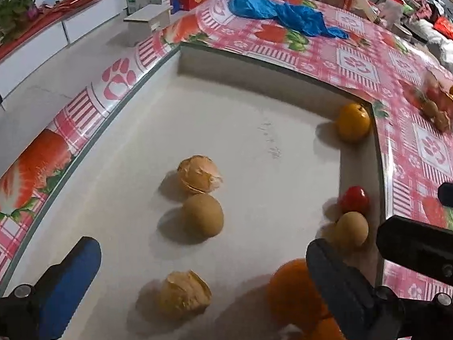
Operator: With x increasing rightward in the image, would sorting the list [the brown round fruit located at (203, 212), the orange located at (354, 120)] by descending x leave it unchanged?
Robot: No.
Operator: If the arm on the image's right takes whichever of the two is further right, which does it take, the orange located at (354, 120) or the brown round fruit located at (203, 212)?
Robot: The orange.
